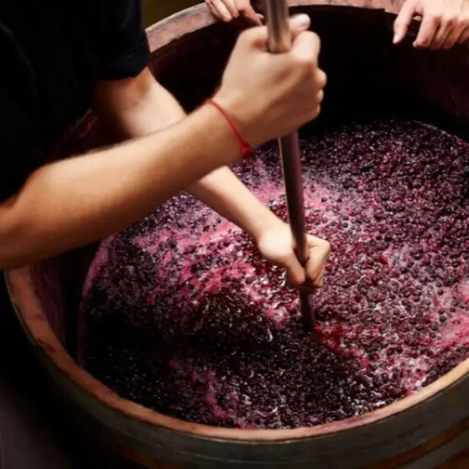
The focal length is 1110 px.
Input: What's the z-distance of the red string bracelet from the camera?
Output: Roughly 0.99 meters from the viewpoint.
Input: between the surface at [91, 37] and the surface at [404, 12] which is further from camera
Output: the surface at [404, 12]
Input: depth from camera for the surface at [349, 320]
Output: Roughly 1.45 meters.
